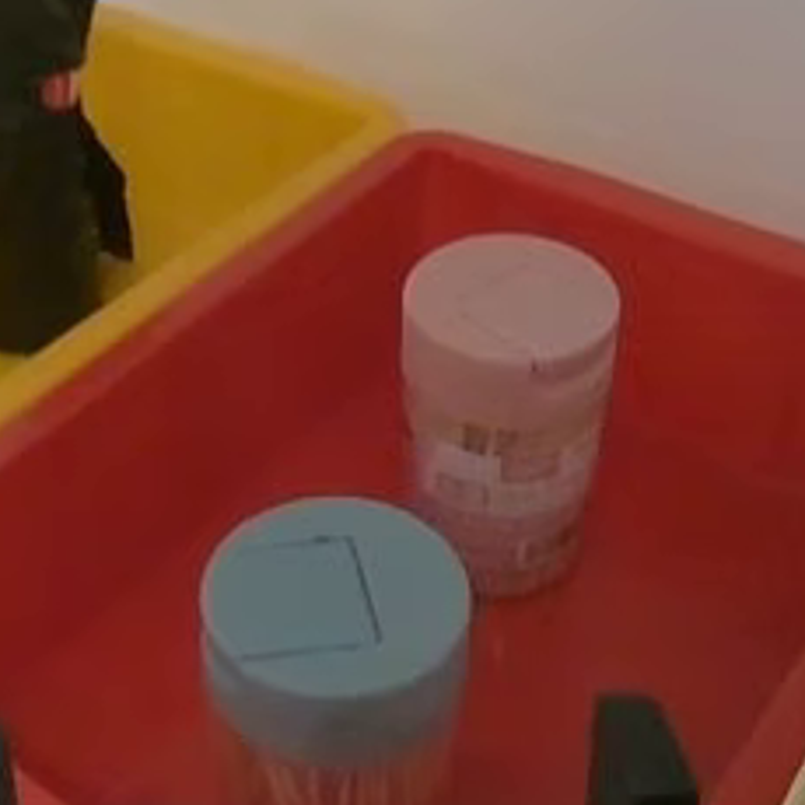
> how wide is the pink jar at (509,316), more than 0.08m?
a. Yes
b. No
b
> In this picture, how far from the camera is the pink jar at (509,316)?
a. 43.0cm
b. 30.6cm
b
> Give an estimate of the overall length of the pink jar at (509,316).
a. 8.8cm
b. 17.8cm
a
